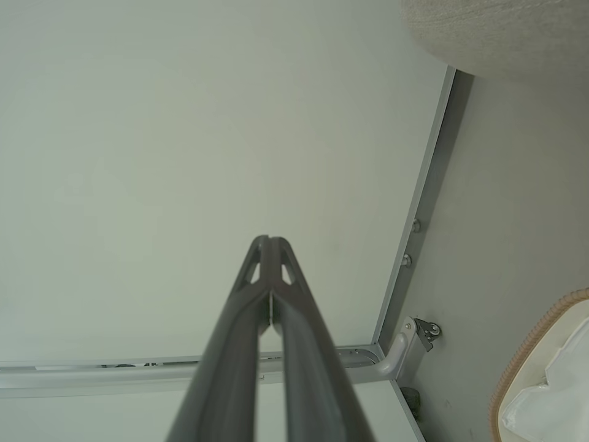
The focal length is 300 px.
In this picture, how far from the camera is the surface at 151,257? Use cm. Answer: 69.2 cm
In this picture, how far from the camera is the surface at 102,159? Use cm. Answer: 56.9 cm
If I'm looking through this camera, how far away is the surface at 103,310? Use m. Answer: 0.739 m
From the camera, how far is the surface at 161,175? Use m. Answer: 0.612 m
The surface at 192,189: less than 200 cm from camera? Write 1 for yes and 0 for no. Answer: 1
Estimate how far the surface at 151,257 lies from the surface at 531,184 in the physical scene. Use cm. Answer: 77.8 cm
